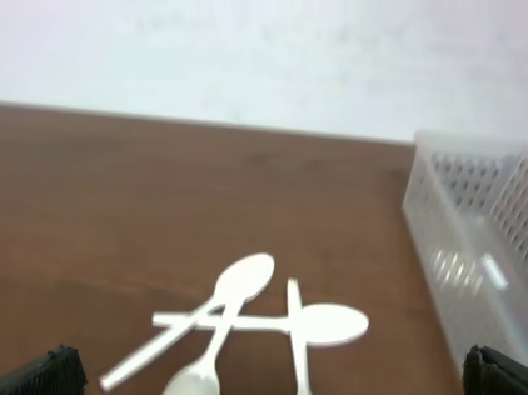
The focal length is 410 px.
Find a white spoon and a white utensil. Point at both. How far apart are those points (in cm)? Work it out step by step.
White spoon: at (334, 324), depth ≈ 32.0 cm
White utensil: at (245, 276), depth ≈ 35.0 cm
Gap in the image plane ≈ 7.9 cm
Depth gap = 35.0 − 32.0 = 3.0 cm
Total distance = √(gap in the image plane² + depth gap²) = √(7.9² + 3.0²) = 8.5 cm
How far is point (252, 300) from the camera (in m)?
0.347
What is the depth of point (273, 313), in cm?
33.8
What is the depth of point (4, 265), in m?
0.354
